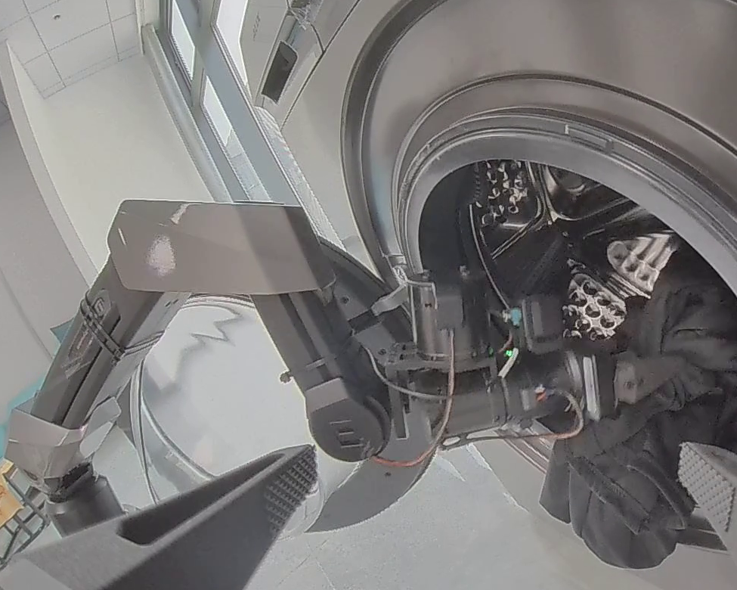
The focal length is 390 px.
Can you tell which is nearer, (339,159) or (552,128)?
(552,128)

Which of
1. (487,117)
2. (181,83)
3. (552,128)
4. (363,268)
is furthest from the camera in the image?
(181,83)

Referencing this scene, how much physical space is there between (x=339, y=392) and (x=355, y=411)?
1.7cm

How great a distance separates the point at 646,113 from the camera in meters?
0.11

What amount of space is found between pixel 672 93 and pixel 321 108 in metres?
0.27

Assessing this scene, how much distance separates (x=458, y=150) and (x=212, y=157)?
3.77 metres

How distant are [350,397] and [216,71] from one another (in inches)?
109.77

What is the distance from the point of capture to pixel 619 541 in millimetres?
241

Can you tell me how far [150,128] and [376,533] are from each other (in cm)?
380.5

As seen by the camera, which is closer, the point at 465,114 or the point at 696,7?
the point at 696,7

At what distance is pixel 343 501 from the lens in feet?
1.58

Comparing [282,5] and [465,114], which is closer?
[465,114]

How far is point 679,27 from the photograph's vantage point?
0.07 meters

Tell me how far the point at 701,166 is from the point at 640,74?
0.04 m

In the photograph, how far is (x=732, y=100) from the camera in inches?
2.93

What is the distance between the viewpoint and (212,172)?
353.4 centimetres

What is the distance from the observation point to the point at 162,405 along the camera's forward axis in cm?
49.1

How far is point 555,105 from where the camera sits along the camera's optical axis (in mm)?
139

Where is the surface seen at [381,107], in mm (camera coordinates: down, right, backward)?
(-123, 4, -247)

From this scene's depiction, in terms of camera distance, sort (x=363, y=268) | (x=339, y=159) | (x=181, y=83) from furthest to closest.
(x=181, y=83) > (x=363, y=268) > (x=339, y=159)

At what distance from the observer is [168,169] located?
345.2 centimetres

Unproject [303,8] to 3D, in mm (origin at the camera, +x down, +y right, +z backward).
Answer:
(-184, -55, -228)

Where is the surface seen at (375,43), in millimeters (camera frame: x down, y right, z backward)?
(-142, -4, -202)
